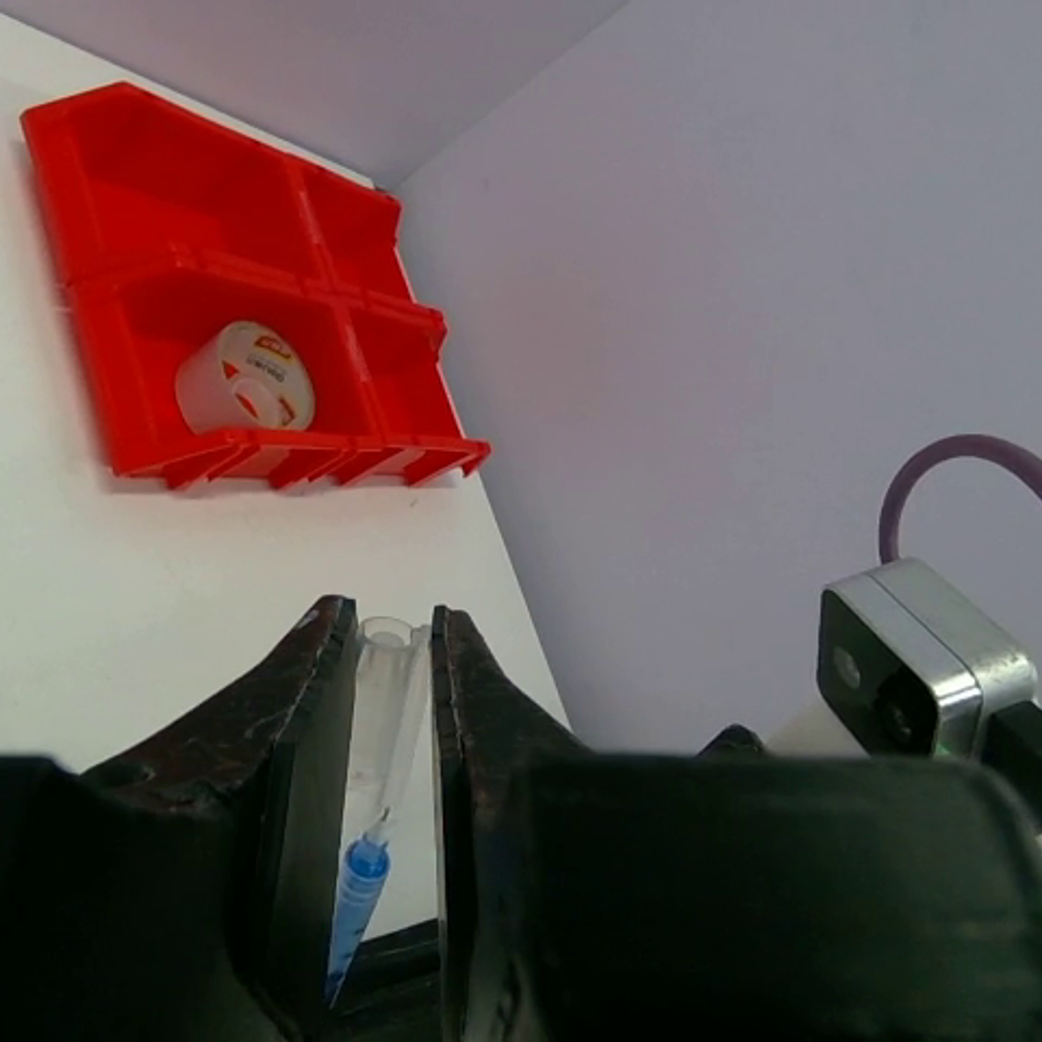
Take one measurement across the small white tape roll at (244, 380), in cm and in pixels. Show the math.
Real size ≈ 9.2 cm
Edge pixels: (176, 377), (306, 374)
Size in the image = sqrt((306 - 176)^2 + (377 - 374)^2) = 130 px
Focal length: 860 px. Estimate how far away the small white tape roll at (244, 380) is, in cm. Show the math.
Depth = focal length * real size / size in the image = 860 * 9.2 / 130 = 60.9 cm
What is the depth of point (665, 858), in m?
0.032
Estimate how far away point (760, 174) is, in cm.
71.0
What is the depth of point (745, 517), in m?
0.729
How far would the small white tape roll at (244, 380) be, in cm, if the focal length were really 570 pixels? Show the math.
Depth = focal length * real size / size in the image = 570 * 9.2 / 130 = 40.3 cm
